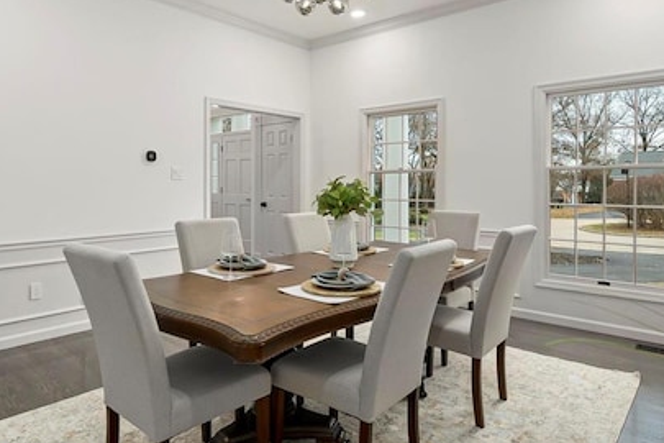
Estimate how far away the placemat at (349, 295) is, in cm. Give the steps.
Opposite edges: (302, 289), (382, 290)
True size ~ 34.3 cm
Size in the image = sqrt((382 - 302)**2 + (290 - 289)**2) = 80 px
Focal length ~ 480 px
Distance = focal length * true size / size in the image = 480 * 34.3 / 80 = 205.8 cm
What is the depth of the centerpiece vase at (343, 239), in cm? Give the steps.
Opposite edges: (342, 214), (344, 265)
True size ~ 27.7 cm
Size in the image = sqrt((344 - 342)**2 + (265 - 214)**2) = 51 px
Distance = focal length * true size / size in the image = 480 * 27.7 / 51 = 260.7 cm
